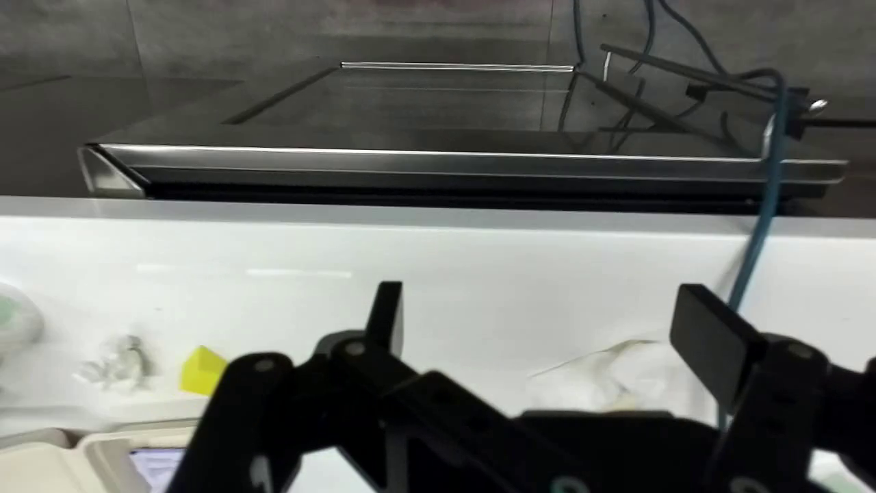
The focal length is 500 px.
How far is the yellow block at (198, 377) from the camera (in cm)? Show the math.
Real span ≈ 3.5 cm
Endpoints: (191, 392), (211, 351)
Span in the image = √((211 - 191)² + (392 - 351)²) = 46 px
Distance from the camera = focal length · real span / span in the image = 500 · 3.5 / 46 = 38.0 cm
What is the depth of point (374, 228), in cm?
36.5
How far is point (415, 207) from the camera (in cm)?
39.0
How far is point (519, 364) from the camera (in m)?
0.42
